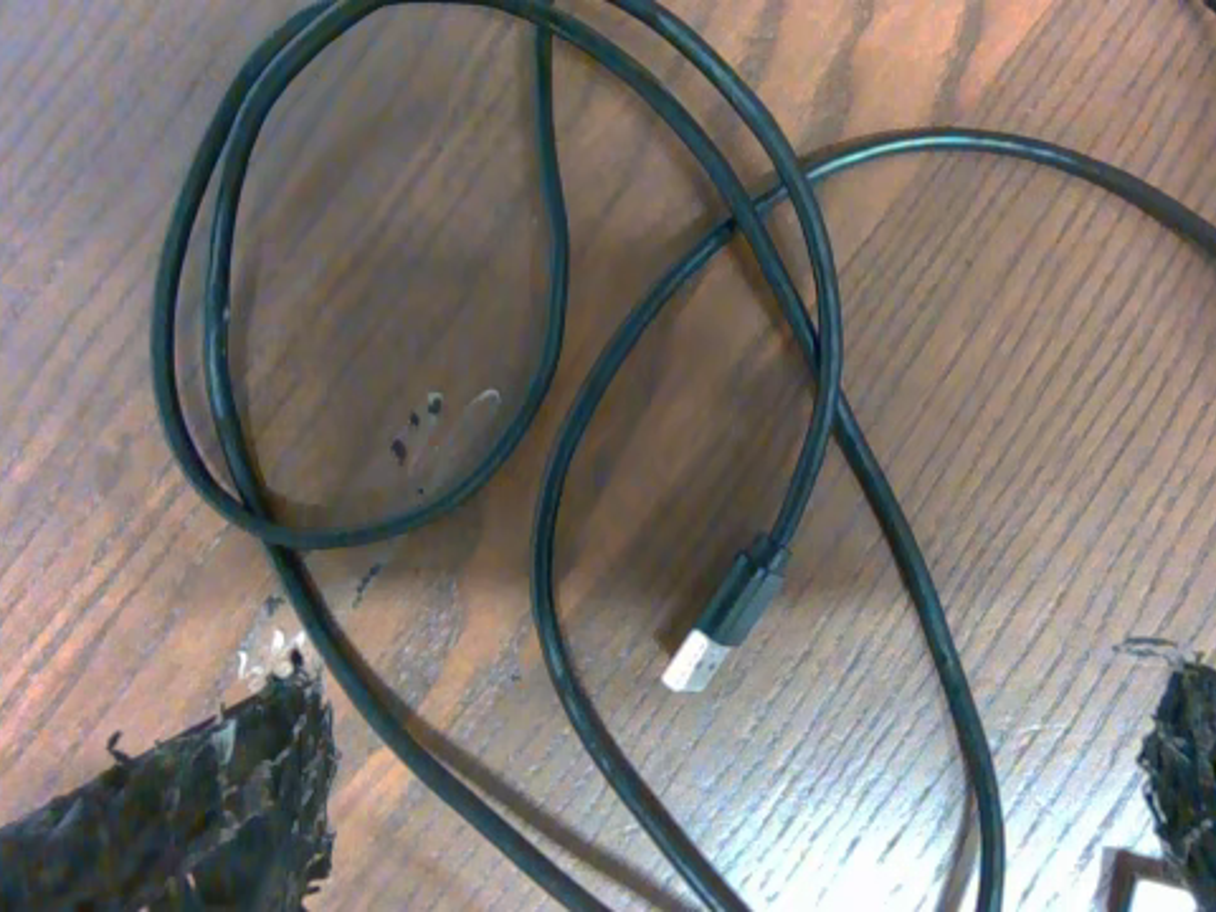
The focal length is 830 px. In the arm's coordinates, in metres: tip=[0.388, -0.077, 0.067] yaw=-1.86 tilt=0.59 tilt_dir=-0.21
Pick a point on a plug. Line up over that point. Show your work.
Plug: at (751, 583)
Going straight down, the gripper lands at: (746, 679)
Error right in the image ≈ 0.001 m
Error up in the image ≈ 0.020 m
Image right, in the arm's axes = (cos(yaw), sin(yaw)) = (cos(-1.86), sin(-1.86)) = (-0.285, -0.958)
Image up, in the arm's axes = (-sin(yaw), cos(yaw)) = (0.958, -0.285)
Move = error right · image right + error up · image up = 0.001 · (-0.285, -0.958) + 0.020 · (0.958, -0.285) = (0.019, -0.007) m
Target = tip + move = (0.388, -0.077) + (0.019, -0.007) = (0.407, -0.084) m
Length of the move = √(0.019² + (-0.007)²) = 0.02025 m
Lined up before moving (within 0.02 m)? 0.02025 ≥ 0.02, so no
